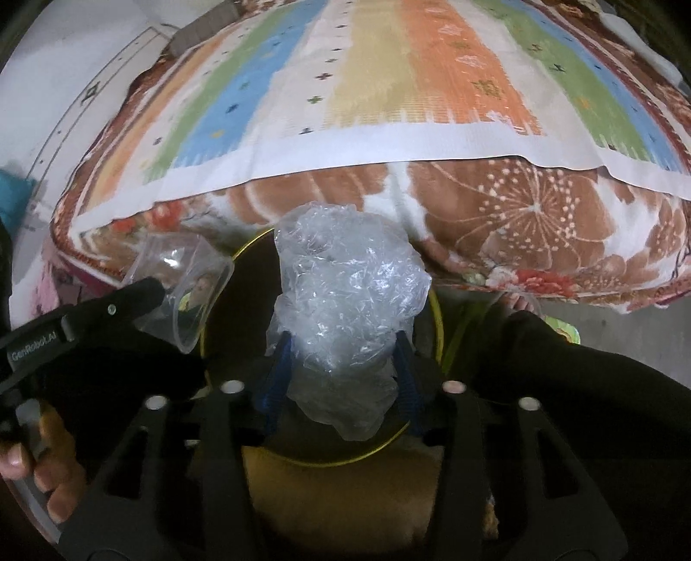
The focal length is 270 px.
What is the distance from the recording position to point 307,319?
11.2 centimetres

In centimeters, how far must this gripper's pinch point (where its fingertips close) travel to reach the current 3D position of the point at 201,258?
10.6

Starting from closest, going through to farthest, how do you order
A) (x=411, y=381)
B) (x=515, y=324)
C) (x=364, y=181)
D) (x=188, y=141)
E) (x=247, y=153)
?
(x=411, y=381), (x=364, y=181), (x=247, y=153), (x=515, y=324), (x=188, y=141)

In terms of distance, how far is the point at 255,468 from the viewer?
0.697ft

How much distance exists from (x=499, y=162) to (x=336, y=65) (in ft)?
0.82

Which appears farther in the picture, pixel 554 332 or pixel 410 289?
pixel 554 332

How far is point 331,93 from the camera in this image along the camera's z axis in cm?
24.5

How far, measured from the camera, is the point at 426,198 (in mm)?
217

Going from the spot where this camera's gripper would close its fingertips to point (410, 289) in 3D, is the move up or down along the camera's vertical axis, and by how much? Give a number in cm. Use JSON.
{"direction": "up", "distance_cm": 2.9}

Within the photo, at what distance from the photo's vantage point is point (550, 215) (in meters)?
0.18

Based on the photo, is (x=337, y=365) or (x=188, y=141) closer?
(x=337, y=365)

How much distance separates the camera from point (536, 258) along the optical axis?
21.6 cm

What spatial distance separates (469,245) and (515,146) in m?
0.11

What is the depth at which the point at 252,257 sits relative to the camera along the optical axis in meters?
0.29

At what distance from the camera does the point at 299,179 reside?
0.766ft

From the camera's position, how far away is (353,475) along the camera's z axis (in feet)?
0.65

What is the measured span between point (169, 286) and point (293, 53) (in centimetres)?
42.7

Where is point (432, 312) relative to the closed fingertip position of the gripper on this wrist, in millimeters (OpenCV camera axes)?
(73, -5, 77)

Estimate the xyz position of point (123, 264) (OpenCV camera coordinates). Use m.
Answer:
(-0.586, -0.024, 0.533)

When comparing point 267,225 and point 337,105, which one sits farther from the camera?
point 267,225

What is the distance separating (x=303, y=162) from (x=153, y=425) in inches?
8.97

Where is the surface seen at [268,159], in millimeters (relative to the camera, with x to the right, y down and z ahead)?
(-73, -112, 239)

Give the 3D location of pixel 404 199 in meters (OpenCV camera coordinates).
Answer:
(0.055, -0.065, 0.223)

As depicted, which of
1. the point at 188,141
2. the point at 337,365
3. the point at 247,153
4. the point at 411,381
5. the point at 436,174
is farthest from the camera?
the point at 188,141

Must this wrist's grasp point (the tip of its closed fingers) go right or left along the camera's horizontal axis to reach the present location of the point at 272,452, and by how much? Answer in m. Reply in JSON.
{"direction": "left", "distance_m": 0.067}

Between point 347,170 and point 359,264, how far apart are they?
138 millimetres

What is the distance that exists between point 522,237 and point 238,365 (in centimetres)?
33.6
